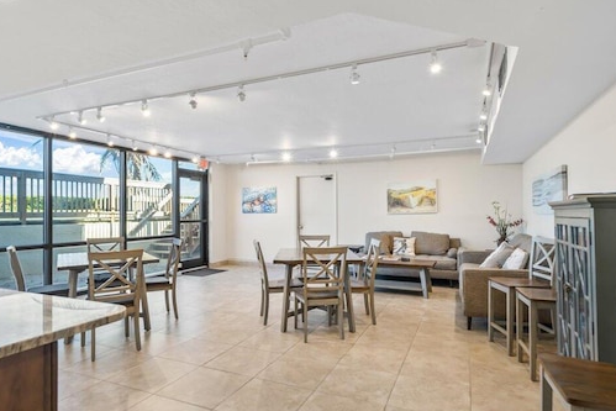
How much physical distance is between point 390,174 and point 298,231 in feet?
8.00

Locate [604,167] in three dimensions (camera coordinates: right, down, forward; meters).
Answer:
(2.39, -0.30, 2.89)

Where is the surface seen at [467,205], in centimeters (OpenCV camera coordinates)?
(309, 1, 685)

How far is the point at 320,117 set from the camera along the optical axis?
4.37 meters

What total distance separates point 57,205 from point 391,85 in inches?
196

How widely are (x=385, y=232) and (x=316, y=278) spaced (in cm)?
377

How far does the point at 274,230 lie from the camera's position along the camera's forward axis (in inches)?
325

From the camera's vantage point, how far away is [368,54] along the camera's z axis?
267 cm

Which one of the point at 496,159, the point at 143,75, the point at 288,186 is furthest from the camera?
the point at 288,186

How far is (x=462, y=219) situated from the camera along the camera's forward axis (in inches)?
270

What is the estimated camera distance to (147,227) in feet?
21.4

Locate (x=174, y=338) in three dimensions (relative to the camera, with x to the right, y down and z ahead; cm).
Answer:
(-132, 132, 334)

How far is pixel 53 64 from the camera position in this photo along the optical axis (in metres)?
2.22

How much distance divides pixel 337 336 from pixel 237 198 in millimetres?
5711

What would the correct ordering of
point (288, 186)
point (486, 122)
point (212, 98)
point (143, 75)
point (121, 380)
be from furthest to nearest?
point (288, 186)
point (486, 122)
point (212, 98)
point (143, 75)
point (121, 380)

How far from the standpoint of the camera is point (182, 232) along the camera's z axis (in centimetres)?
736

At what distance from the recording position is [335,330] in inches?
145

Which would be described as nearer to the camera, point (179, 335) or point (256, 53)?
point (256, 53)

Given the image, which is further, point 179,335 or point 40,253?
point 40,253

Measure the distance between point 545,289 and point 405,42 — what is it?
2.27m

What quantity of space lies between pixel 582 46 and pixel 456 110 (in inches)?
81.5

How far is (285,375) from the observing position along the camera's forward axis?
2.57 metres

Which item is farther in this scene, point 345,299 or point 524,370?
point 345,299
